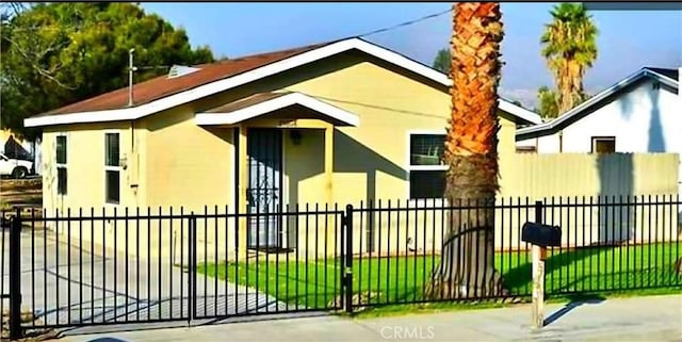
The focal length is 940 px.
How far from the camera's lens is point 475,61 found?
1113 centimetres

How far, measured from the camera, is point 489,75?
1115 centimetres

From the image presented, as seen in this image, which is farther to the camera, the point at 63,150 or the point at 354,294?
the point at 63,150

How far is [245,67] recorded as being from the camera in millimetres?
17031

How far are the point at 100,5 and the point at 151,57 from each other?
3.76 m

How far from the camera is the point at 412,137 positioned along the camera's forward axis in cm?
1753

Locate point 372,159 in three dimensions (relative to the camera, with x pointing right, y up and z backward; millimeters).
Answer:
(570, 213, -17141)

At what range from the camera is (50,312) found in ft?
33.9

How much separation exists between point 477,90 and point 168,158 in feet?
20.6

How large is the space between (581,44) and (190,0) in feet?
102

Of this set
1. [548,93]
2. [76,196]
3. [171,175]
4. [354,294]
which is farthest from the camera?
[548,93]

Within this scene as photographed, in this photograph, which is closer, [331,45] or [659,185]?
[331,45]

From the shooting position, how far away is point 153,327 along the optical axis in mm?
9359

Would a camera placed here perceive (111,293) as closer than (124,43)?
Yes

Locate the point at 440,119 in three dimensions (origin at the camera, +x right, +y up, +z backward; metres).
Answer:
(1.86, 0.96, -17.67)

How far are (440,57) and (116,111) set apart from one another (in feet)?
69.2

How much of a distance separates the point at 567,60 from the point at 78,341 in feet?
109

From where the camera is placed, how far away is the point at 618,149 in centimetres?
2323

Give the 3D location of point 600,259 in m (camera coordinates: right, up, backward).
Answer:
(4.34, -1.48, -15.80)

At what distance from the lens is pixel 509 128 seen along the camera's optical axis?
718 inches

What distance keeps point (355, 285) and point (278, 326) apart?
117 inches

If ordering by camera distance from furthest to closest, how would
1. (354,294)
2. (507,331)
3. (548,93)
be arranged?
(548,93)
(354,294)
(507,331)

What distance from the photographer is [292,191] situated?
1653 centimetres
